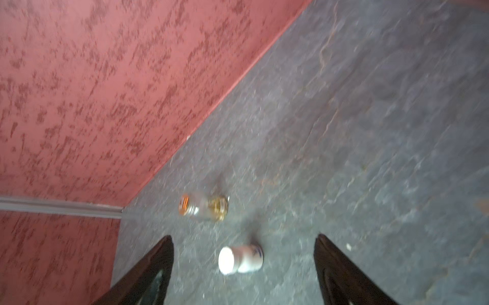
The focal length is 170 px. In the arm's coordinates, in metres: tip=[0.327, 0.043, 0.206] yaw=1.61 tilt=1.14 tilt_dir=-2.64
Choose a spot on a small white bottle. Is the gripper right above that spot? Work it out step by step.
Small white bottle: pixel (239, 260)
Going straight down, the gripper lands at: (345, 243)
Gap right in the picture ≈ -0.127 m
Gap up in the picture ≈ -0.018 m
Picture right, in the arm's axes = (cos(yaw), sin(yaw)) = (cos(1.61), sin(1.61)) = (-0.039, 0.999)
Picture up, in the arm's axes = (-sin(yaw), cos(yaw)) = (-0.999, -0.039)
Move = gap right × picture right + gap up × picture up = -0.127 × (-0.039, 0.999) + (-0.018) × (-0.999, -0.039) = (0.023, -0.126) m
New position = tip + move = (0.327, 0.043) + (0.023, -0.126) = (0.350, -0.083) m
Distance to move = √(0.023² + (-0.126)²) = 0.128 m
Lined up (within 0.02 m)? 0.128 ≥ 0.02, so no
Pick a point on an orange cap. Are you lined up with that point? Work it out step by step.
Orange cap: pixel (184, 205)
Going straight down, the gripper lands at: (345, 243)
Gap right in the picture ≈ -0.231 m
Gap up in the picture ≈ 0.062 m
Picture right, in the arm's axes = (cos(yaw), sin(yaw)) = (cos(1.61), sin(1.61)) = (-0.039, 0.999)
Picture up, in the arm's axes = (-sin(yaw), cos(yaw)) = (-0.999, -0.039)
Move = gap right × picture right + gap up × picture up = -0.231 × (-0.039, 0.999) + 0.062 × (-0.999, -0.039) = (-0.053, -0.233) m
New position = tip + move = (0.327, 0.043) + (-0.053, -0.233) = (0.274, -0.190) m
Distance to move = √((-0.053)² + (-0.233)²) = 0.239 m
Lined up (within 0.02 m)? 0.239 ≥ 0.02, so no
